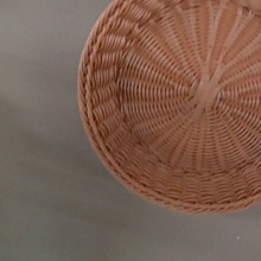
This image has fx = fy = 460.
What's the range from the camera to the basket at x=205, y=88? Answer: 561 mm.
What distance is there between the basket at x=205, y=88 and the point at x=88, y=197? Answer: 227 mm.
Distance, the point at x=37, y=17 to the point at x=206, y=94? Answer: 227 mm.
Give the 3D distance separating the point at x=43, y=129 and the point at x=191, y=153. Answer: 199 mm.
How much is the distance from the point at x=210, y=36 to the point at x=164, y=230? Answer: 277 mm.
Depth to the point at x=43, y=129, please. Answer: 635 mm.
